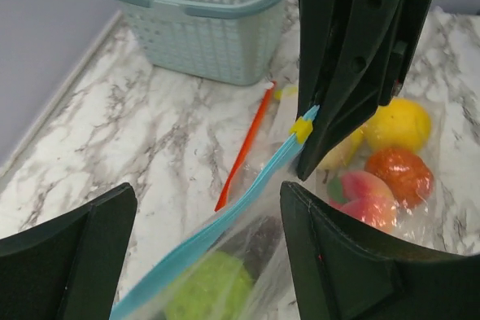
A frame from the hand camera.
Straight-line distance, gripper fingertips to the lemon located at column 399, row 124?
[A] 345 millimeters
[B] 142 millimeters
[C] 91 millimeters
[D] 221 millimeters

[A]

